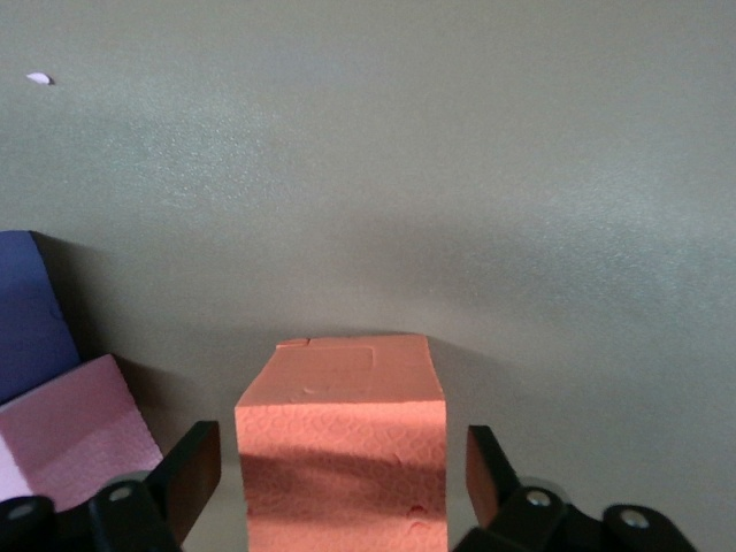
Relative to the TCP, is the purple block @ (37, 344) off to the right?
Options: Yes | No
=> No
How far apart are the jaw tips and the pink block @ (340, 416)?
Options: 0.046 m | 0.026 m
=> 0.046 m
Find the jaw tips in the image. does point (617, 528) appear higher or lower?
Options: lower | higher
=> lower
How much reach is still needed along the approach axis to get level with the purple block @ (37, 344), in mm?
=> 7 mm
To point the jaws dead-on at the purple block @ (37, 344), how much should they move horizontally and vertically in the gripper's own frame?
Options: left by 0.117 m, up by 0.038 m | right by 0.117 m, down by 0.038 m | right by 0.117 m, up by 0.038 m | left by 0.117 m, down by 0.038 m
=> left by 0.117 m, up by 0.038 m
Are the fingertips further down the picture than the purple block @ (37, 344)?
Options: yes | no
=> yes
